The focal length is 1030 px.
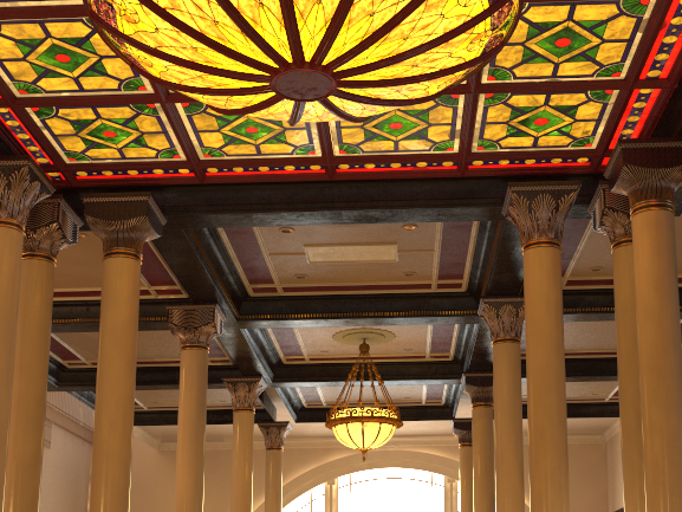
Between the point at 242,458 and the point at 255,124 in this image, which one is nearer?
the point at 255,124

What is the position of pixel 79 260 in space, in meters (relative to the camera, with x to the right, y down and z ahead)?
(-3.10, 0.08, 12.46)

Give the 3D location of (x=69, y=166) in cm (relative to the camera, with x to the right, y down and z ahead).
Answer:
(-253, -81, 988)

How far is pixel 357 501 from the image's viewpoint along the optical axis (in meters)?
24.6

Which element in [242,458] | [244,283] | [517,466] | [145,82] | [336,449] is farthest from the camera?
[336,449]

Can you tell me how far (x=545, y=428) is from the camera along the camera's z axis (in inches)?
352

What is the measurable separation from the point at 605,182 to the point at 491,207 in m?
1.16

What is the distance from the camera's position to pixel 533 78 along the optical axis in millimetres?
8401

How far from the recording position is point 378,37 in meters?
6.85

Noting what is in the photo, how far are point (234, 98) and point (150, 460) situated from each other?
19.3 metres

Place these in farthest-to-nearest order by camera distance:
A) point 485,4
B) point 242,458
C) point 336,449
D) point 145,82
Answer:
point 336,449 → point 242,458 → point 145,82 → point 485,4

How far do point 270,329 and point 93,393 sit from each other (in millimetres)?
5453

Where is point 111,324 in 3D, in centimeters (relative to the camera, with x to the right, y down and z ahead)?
(-209, 64, 952)

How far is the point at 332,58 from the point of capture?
7.03m

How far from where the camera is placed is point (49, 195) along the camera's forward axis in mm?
9573

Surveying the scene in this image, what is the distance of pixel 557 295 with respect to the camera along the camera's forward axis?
9.37m

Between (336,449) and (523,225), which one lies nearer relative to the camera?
(523,225)

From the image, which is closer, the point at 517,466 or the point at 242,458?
the point at 517,466

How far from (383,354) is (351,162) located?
7442 millimetres

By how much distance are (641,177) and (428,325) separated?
672 cm

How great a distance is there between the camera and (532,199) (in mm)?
9561

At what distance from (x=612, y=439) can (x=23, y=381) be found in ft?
57.9

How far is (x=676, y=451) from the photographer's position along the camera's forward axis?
7.98 metres
